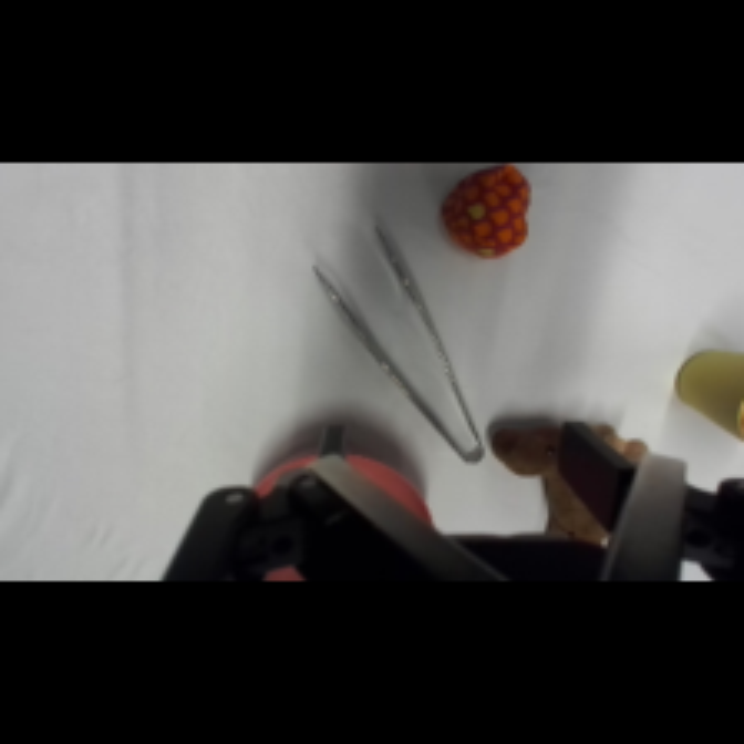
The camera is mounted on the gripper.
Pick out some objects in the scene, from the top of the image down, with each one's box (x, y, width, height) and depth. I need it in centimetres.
1. red orange textured ball: [442, 166, 89, 93], 29.6 cm
2. metal tongs: [316, 226, 169, 239], 34.9 cm
3. yellow cylinder: [678, 352, 66, 86], 35.0 cm
4. brown plush toy: [492, 425, 156, 120], 35.2 cm

